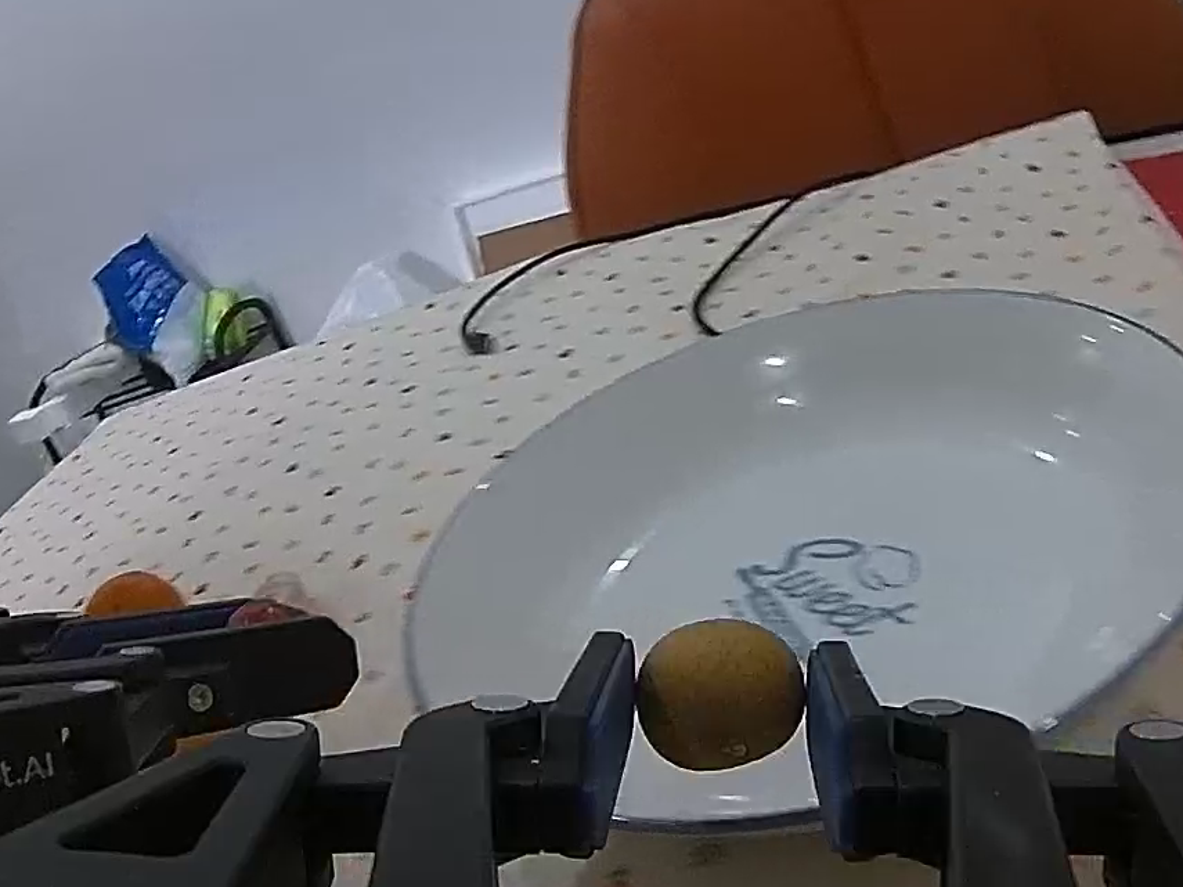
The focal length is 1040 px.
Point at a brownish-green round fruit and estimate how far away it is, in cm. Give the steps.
Location: (720, 693)
Edge pixels: (713, 620), (729, 768)
Span in the image = √((729 − 713)² + (768 − 620)²) = 149 px
Actual span ≈ 1.9 cm
Depth = focal length × actual span ÷ span in the image = 1040 × 1.9 ÷ 149 = 13.3 cm
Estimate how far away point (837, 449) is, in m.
0.316
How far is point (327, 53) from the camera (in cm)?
173.4
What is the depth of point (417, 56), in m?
1.730
